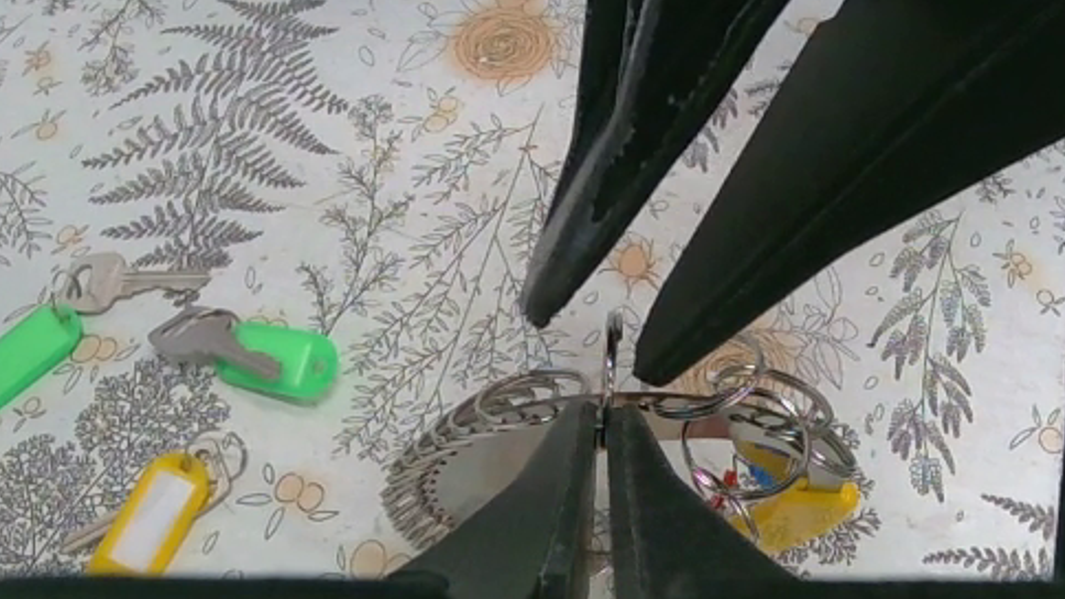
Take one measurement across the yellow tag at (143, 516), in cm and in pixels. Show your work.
Physical size: about 2.2 cm
Endpoints: (123, 504), (182, 539)
Size in pixels = sqrt((182 - 123)^2 + (539 - 504)^2) = 69 px
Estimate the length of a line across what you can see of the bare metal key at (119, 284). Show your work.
Physical size: about 4.9 cm
Endpoints: (69, 284), (205, 284)
Size in pixels = 205 - 69 = 136 px
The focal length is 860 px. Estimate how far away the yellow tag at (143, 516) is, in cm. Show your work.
Distance from the camera = focal length * physical size / size in pixels = 860 * 2.2 / 69 = 27.4 cm
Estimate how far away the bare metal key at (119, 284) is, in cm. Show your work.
Distance from the camera = focal length * physical size / size in pixels = 860 * 4.9 / 136 = 31.0 cm
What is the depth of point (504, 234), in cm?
31.0
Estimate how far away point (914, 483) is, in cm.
26.3
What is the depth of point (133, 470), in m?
0.273
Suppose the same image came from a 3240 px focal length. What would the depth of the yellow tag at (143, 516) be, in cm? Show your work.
Distance from the camera = focal length * physical size / size in pixels = 3240 * 2.2 / 69 = 103.3 cm
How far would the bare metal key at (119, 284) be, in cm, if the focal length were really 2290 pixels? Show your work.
Distance from the camera = focal length * physical size / size in pixels = 2290 * 4.9 / 136 = 82.5 cm
